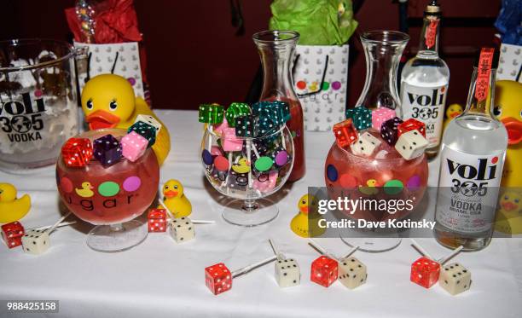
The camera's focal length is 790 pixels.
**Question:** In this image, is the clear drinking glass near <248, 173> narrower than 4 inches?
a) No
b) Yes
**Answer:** a

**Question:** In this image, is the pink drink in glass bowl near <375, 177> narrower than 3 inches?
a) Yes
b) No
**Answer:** b

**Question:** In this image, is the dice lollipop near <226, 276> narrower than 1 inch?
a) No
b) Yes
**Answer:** a

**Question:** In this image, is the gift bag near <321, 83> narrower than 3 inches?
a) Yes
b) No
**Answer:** b

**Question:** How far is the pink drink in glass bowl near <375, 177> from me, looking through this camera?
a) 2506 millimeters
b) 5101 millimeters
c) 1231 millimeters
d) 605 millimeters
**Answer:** c

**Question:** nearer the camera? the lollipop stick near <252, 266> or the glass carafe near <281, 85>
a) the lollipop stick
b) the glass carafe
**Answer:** a

